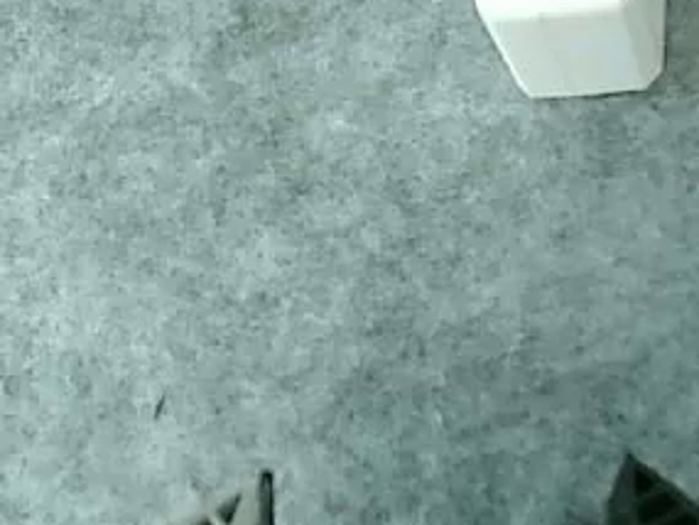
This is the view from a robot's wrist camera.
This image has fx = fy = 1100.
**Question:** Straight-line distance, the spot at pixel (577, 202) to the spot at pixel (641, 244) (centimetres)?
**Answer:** 1.0 centimetres.

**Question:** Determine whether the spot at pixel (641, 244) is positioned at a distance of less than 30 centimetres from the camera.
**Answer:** Yes.

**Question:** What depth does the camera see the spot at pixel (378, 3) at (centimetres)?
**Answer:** 16.4 centimetres.

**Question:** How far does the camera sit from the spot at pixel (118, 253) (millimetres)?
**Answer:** 169 millimetres.

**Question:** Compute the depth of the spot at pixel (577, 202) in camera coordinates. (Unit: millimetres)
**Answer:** 148 millimetres.

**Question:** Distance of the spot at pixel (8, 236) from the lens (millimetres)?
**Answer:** 176 millimetres.

